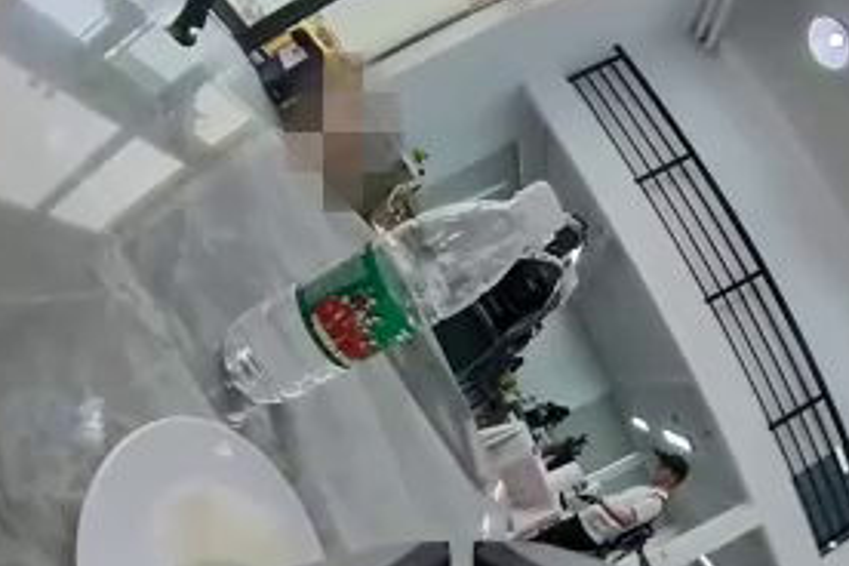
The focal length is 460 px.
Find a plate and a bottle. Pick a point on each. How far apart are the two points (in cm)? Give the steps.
Plate: at (186, 512), depth ≈ 20.7 cm
Bottle: at (438, 259), depth ≈ 28.2 cm
Gap in the image plane ≈ 18.4 cm
Depth gap = 28.2 - 20.7 = 7.5 cm
Straight-line distance = sqrt(gap in the image plane^2 + depth gap^2) = sqrt(18.4^2 + 7.5^2) = 19.9 cm
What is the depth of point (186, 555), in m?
0.193
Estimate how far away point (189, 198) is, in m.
0.346
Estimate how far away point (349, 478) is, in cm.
39.1
